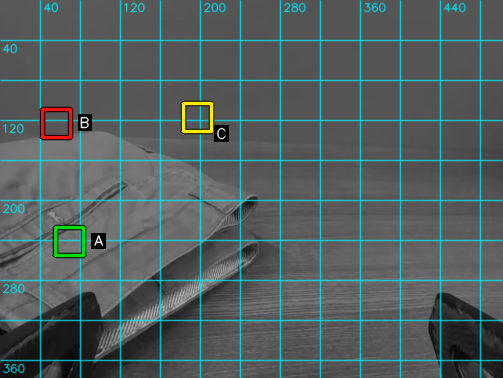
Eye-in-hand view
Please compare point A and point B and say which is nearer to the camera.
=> The closer one is point A.
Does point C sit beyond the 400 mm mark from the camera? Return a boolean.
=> true
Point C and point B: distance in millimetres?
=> 238 mm or so.
